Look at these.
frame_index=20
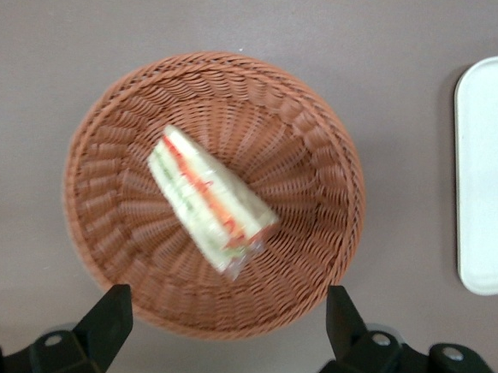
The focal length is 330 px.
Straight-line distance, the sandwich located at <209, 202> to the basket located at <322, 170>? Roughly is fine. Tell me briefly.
Around 130 millimetres, point to point.
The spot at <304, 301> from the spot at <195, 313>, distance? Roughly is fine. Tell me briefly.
About 123 millimetres.
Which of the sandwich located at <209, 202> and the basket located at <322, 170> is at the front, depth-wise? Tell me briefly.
The sandwich, by the look of it.
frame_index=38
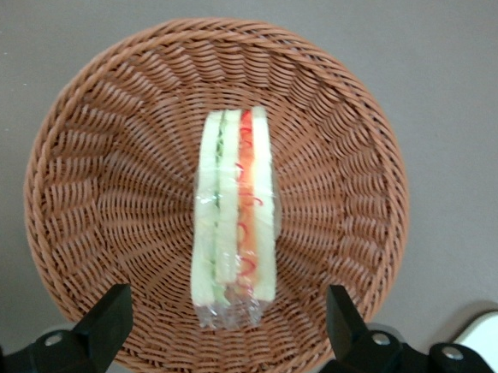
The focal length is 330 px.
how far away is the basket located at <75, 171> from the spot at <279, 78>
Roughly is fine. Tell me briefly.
Close to 181 millimetres.
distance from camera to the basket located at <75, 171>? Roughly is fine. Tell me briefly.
The basket located at <75, 171> sits about 271 millimetres away.
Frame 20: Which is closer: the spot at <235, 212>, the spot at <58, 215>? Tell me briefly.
The spot at <235, 212>.
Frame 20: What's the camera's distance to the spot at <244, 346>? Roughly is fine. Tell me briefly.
About 423 millimetres.
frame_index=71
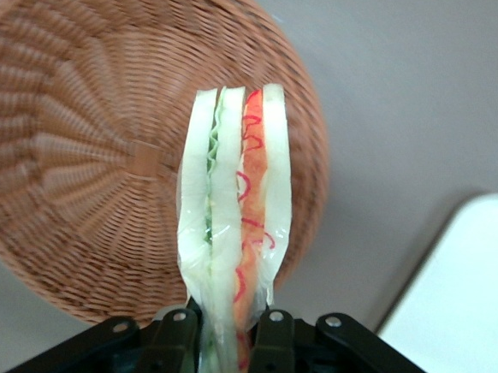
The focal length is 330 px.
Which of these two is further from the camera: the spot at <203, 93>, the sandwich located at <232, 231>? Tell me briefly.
Farther: the spot at <203, 93>
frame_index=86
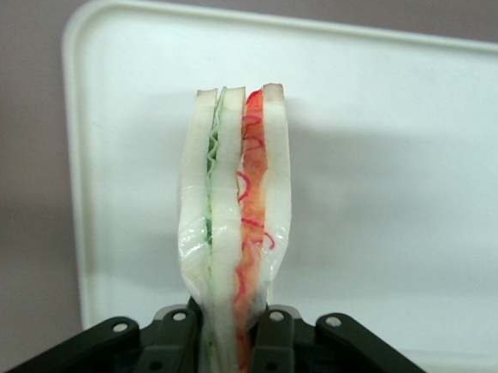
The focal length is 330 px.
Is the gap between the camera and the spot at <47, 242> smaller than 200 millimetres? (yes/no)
no
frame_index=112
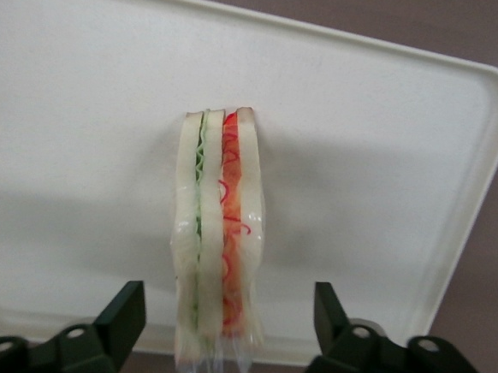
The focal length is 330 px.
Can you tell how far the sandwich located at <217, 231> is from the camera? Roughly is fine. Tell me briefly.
175 millimetres.
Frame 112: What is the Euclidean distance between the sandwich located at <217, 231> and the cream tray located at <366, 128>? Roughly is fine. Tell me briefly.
I'd say 138 millimetres.
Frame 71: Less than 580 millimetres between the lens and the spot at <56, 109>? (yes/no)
yes
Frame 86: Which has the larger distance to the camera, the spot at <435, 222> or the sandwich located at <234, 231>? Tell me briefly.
That would be the spot at <435, 222>.
